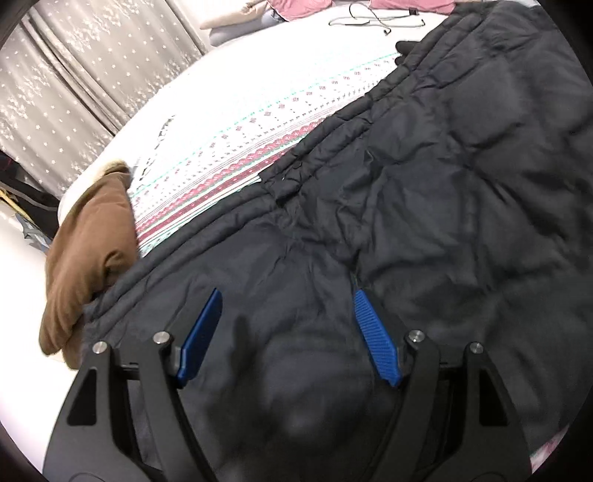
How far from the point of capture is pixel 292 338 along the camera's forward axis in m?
0.13

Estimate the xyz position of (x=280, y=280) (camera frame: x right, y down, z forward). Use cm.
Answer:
(-0.7, 2.9, 15.5)

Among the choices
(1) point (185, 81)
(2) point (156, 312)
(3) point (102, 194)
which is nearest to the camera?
(2) point (156, 312)

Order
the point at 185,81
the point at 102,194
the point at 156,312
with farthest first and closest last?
the point at 185,81
the point at 102,194
the point at 156,312

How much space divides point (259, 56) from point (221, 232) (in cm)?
64.9

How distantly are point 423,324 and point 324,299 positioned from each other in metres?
0.06

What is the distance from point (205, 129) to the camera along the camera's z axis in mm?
397

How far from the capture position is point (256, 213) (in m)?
0.19

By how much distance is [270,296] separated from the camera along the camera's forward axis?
5.84 inches

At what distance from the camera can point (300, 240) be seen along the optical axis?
0.559ft

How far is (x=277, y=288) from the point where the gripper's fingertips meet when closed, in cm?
2.3

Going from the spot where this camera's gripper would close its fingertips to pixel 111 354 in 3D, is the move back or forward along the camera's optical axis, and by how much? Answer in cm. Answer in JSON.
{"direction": "back", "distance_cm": 7.4}

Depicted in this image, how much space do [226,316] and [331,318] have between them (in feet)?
0.23

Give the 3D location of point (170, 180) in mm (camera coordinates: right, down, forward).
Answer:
(-210, -102, 355)

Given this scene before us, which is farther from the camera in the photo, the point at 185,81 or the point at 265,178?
the point at 185,81

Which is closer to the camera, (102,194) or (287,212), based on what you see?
(287,212)

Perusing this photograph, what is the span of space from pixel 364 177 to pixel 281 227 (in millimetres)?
76

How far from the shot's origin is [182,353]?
66mm

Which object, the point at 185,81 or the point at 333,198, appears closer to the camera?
the point at 333,198

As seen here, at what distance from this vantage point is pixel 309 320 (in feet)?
0.44

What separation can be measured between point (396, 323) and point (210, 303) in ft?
0.27

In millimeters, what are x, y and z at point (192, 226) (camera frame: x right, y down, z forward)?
(-91, -11, 199)

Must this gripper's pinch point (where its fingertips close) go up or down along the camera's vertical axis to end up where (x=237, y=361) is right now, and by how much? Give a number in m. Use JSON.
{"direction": "down", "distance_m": 0.041}

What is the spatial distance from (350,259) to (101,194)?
18.11 inches

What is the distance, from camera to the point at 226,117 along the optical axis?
0.39m

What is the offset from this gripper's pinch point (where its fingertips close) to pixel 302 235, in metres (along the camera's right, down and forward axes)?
(0.010, -0.036, 0.042)

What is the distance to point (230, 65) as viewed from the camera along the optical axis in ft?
1.90
